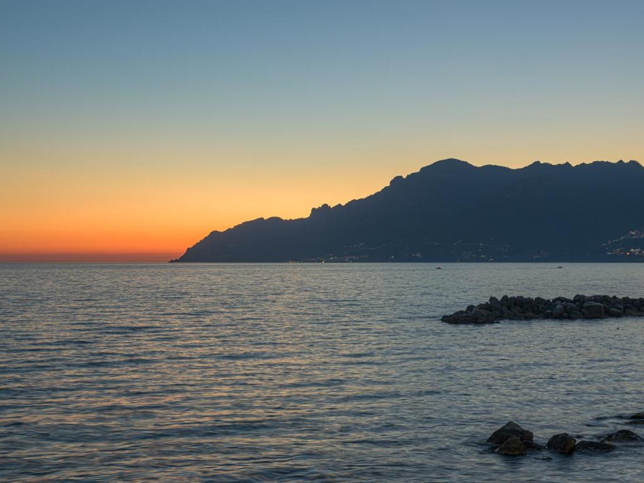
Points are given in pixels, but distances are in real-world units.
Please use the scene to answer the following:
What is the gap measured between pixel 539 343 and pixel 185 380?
2254cm

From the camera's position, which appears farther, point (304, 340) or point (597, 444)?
point (304, 340)

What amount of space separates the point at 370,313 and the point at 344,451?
47487mm

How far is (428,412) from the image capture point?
837 inches

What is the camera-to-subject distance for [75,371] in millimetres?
30089

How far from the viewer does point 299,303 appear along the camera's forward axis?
8003cm

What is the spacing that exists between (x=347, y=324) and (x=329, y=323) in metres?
1.57

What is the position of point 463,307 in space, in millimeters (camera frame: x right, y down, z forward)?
(15477, 7178, 71216)

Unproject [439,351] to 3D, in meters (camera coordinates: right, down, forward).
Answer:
(6.50, 6.13, 36.26)

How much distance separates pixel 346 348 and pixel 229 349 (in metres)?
6.65

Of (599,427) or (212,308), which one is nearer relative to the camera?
(599,427)

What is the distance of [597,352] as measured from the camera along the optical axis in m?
35.6

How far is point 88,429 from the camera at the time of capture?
19.4m

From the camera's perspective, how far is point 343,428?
19255mm

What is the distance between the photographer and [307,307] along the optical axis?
241ft

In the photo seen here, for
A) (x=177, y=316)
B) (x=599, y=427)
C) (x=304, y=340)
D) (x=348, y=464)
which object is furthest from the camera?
(x=177, y=316)

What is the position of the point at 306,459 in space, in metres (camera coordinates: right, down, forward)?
(-0.37, 5.36, 16.19)

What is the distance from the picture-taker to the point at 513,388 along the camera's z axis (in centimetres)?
2530

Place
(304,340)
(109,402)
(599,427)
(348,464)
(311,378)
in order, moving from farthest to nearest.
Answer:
(304,340) > (311,378) > (109,402) > (599,427) > (348,464)

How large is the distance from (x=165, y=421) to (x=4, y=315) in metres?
46.9

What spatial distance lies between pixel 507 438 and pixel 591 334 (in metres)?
30.7

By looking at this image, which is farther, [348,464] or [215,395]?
[215,395]

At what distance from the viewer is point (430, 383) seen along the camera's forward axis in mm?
26569
